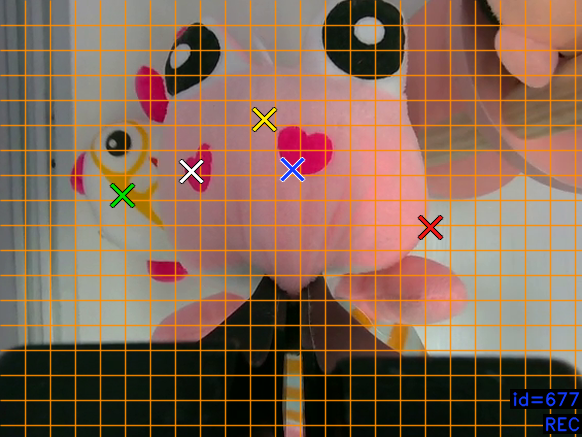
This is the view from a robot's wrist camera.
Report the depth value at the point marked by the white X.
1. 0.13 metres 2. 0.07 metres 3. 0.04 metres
1. 0.13 metres
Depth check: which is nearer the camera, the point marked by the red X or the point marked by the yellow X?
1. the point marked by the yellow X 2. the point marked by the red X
1. the point marked by the yellow X
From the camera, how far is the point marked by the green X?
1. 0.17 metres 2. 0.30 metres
2. 0.30 metres
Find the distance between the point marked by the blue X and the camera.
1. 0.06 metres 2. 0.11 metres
2. 0.11 metres
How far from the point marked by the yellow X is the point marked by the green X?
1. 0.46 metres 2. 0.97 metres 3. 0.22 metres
3. 0.22 metres
